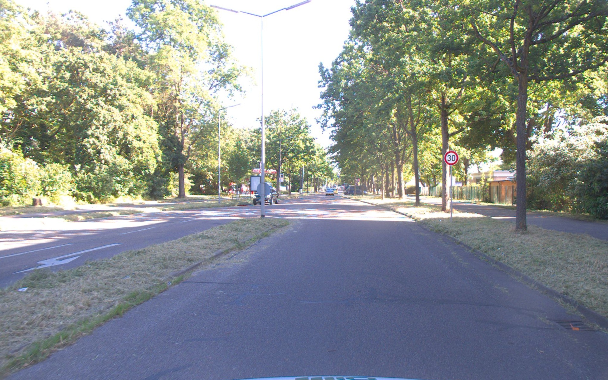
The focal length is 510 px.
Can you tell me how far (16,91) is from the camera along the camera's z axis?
118 ft

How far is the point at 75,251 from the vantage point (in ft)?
40.6

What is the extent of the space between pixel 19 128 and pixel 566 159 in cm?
4035

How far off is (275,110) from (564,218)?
2344 inches

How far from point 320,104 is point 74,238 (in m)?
38.2

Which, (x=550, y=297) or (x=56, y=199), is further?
(x=56, y=199)

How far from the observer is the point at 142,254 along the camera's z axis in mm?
10824

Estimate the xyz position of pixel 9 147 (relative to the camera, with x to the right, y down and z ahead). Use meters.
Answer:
(-23.92, -3.02, 40.84)

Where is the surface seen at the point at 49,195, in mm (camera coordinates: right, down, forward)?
(-18878, 615, 37222)

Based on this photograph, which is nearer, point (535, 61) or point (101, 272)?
point (101, 272)

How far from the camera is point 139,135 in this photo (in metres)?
46.7

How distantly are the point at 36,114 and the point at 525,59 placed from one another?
1573 inches

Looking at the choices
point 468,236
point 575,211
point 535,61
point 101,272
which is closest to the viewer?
point 101,272

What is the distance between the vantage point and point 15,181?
34.1 metres

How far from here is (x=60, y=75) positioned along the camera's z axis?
148 ft

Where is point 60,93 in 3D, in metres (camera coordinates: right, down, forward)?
(-20.80, -7.48, 42.78)

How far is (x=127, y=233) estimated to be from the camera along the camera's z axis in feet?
57.9

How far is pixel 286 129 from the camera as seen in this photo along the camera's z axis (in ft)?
260

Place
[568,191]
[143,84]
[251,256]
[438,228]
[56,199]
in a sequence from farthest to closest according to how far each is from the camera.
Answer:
[143,84]
[56,199]
[568,191]
[438,228]
[251,256]

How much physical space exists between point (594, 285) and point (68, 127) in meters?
46.5

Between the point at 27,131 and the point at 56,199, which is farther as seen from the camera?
the point at 27,131

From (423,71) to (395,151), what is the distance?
2835 cm

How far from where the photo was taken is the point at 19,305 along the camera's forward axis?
19.9 ft
